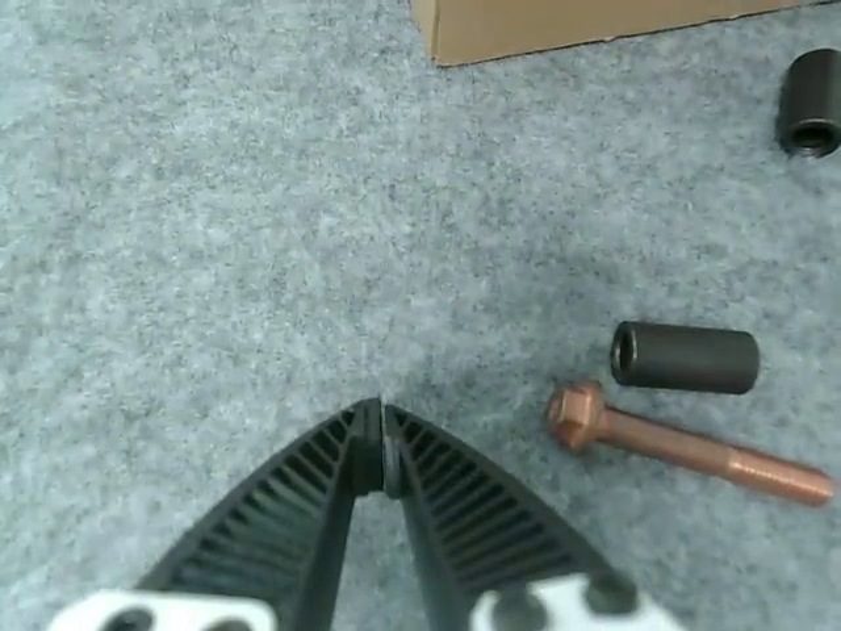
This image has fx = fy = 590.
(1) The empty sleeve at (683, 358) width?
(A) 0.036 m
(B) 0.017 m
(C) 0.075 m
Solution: (B)
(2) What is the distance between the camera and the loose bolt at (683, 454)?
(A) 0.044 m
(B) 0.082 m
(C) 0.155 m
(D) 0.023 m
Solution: (C)
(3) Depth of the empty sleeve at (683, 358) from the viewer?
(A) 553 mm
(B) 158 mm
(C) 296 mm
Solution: (B)
